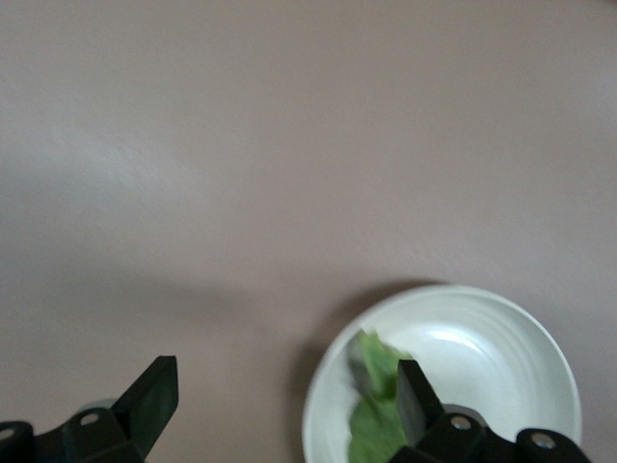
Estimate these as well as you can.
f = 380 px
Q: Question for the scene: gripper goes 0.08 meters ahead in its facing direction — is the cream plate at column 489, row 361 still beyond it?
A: yes
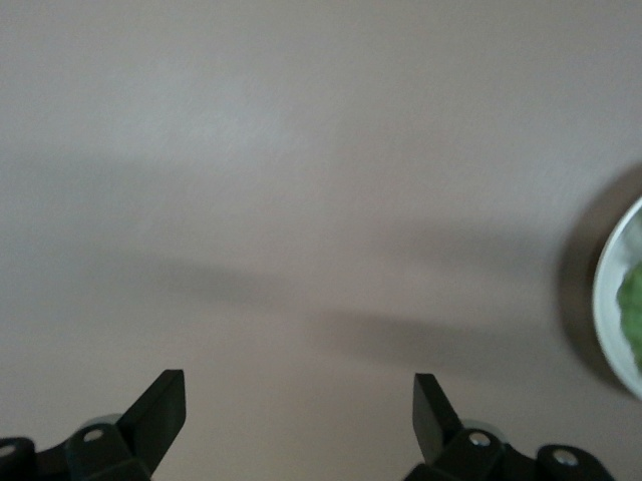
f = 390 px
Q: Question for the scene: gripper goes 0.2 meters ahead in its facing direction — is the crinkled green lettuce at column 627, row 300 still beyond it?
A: no
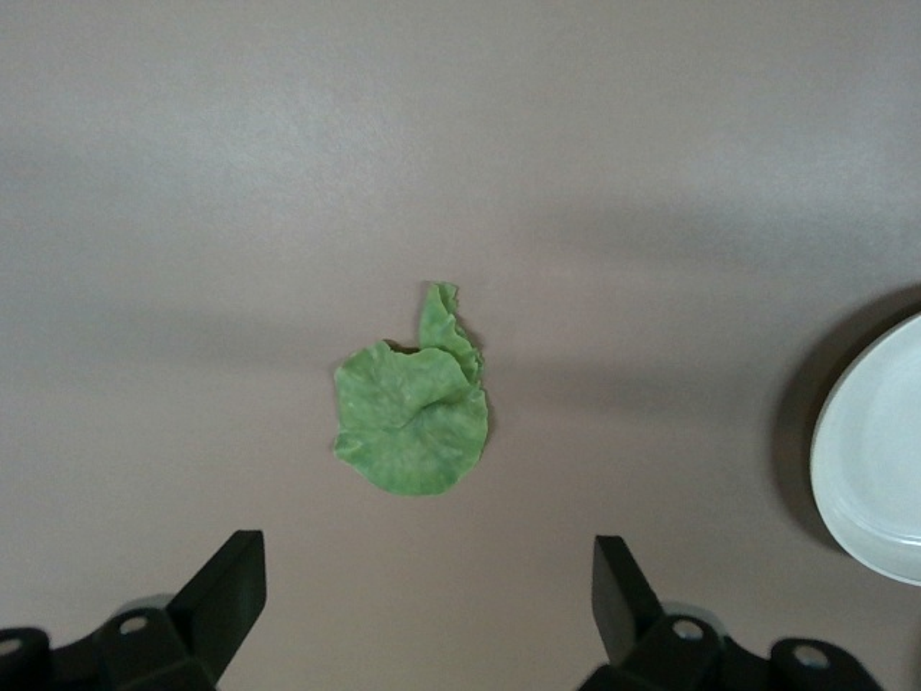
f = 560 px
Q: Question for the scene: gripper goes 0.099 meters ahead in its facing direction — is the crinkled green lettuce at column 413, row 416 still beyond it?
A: yes
